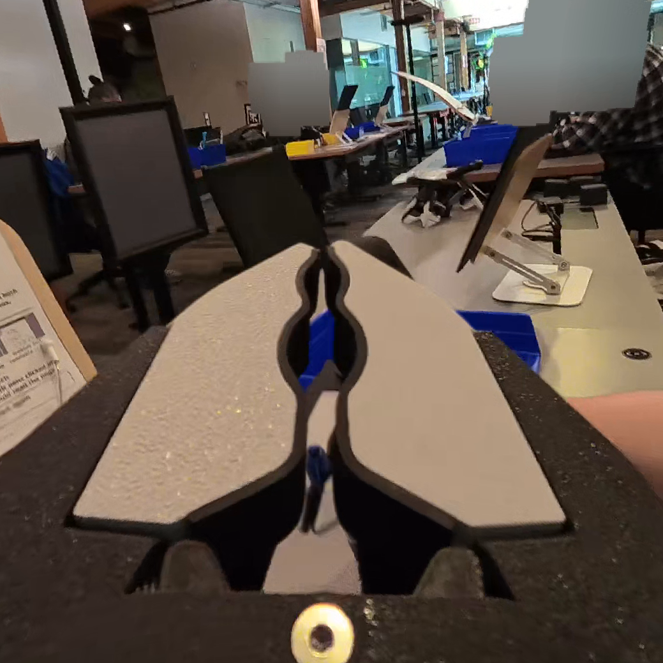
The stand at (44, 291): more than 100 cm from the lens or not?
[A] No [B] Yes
[A] No
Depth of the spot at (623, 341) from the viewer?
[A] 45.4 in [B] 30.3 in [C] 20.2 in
[B] 30.3 in
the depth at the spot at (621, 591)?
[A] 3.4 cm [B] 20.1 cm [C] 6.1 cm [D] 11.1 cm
[C] 6.1 cm
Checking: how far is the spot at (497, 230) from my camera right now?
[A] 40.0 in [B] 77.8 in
[A] 40.0 in
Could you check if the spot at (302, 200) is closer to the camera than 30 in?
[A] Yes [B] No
[B] No
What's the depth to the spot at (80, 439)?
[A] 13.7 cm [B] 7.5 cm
[B] 7.5 cm
